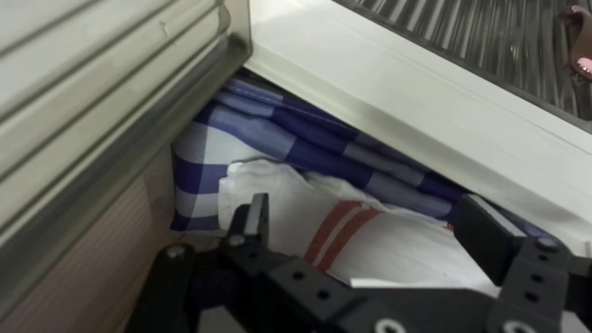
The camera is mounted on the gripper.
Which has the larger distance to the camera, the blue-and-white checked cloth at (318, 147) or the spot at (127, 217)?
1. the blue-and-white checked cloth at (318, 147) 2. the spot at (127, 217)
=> 2.
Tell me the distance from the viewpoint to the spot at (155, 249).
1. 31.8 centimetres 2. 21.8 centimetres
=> 1.
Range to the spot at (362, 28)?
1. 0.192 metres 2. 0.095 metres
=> 1.
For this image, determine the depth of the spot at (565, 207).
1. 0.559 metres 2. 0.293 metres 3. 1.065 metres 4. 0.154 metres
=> 4.
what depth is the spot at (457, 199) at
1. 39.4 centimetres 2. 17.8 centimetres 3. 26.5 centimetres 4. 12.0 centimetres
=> 2.
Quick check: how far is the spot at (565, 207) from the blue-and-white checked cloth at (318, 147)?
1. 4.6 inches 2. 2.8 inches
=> 1.
